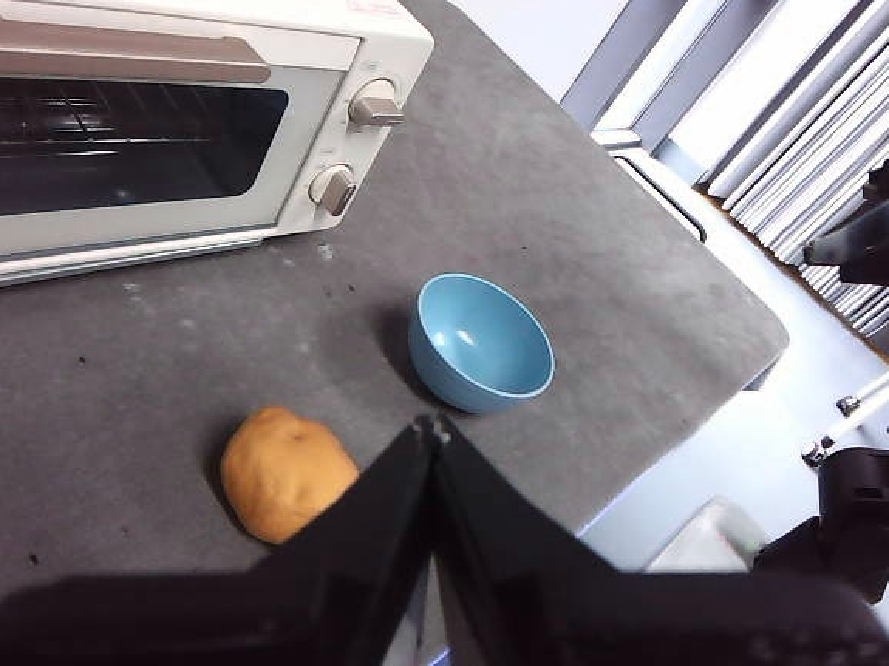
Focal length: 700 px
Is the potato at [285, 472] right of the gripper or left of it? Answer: Left.
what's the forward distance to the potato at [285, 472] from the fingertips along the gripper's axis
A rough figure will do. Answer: 22 cm.
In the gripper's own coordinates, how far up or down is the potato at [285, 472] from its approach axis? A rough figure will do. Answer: Down: 15 cm.
